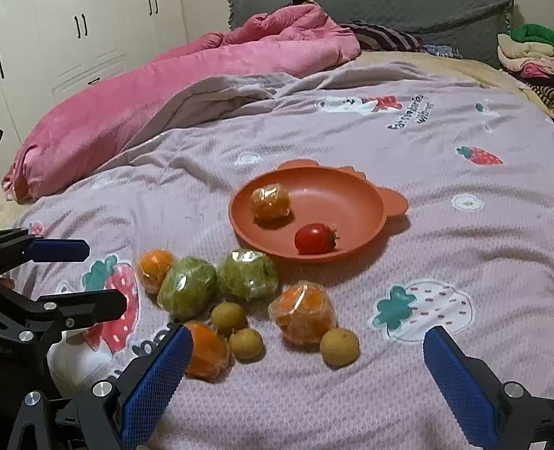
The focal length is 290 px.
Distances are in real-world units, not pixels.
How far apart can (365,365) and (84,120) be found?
596 mm

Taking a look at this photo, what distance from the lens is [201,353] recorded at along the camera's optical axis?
0.564 ft

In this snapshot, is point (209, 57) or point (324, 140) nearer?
point (324, 140)

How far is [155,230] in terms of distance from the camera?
294mm

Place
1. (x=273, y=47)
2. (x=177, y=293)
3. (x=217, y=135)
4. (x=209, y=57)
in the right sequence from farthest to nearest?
(x=273, y=47), (x=209, y=57), (x=217, y=135), (x=177, y=293)

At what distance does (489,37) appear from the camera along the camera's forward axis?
1.18 m

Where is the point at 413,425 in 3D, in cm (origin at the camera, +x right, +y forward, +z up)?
(7.6, 12.2, -11.5)

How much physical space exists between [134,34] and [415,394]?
2934 mm

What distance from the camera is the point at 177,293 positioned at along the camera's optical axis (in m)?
0.21

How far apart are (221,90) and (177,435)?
53.7 centimetres

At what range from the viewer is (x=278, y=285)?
9.01 inches

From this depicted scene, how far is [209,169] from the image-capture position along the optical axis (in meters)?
0.35

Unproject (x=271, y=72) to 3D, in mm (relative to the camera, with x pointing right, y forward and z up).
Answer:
(-21, 635, 374)

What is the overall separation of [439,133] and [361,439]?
435 mm

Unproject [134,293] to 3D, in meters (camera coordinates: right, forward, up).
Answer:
(-0.138, 0.245, -0.062)

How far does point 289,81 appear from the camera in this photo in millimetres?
649

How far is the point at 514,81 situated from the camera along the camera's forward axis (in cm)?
97.3

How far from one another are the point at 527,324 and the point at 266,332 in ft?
0.68

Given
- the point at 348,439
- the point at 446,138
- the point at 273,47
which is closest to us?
the point at 348,439

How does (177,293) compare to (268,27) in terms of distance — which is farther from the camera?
(268,27)

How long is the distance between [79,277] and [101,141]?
11.20 inches

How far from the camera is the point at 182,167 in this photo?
1.284 ft
